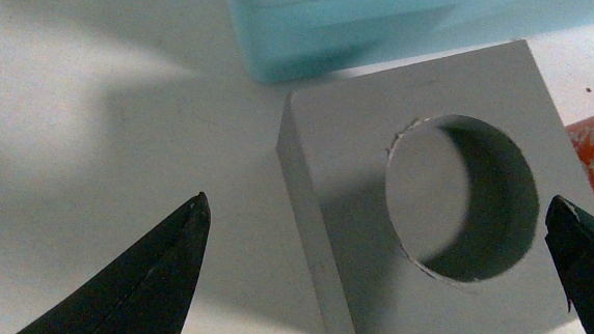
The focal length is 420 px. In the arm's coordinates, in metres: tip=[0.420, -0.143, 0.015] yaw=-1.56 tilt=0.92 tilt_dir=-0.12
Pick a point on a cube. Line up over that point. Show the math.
Cube: pixel (343, 181)
Where the gripper would land: (353, 209)
Gap right in the picture ≈ -0.003 m
Gap up in the picture ≈ 0.008 m
Picture right, in the arm's axes = (cos(yaw), sin(yaw)) = (cos(-1.56), sin(-1.56)) = (0.011, -1.000)
Picture up, in the arm's axes = (-sin(yaw), cos(yaw)) = (1.000, 0.011)
Move = gap right × picture right + gap up × picture up = -0.003 × (0.011, -1.000) + 0.008 × (1.000, 0.011) = (0.008, 0.003) m
Target = tip + move = (0.420, -0.143) + (0.008, 0.003) = (0.428, -0.140) m
Distance to move = √(0.008² + 0.003²) = 0.009 m
Lined up to begin with (within 0.02 m)? 0.009 < 0.02, so yes
